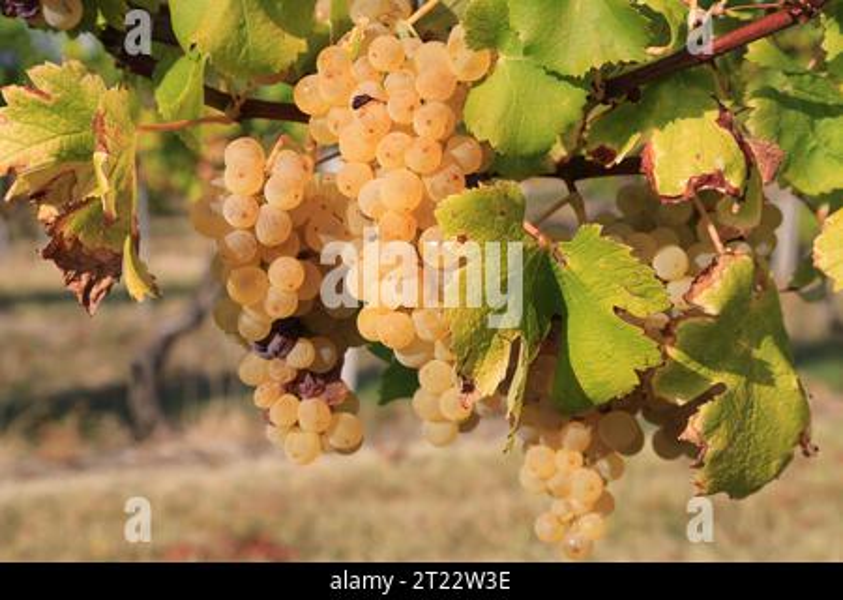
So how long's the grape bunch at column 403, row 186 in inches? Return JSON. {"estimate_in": 7.0}
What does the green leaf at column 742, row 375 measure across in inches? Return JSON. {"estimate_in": 2.4}
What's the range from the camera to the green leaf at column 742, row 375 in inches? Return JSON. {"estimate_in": 33.7}
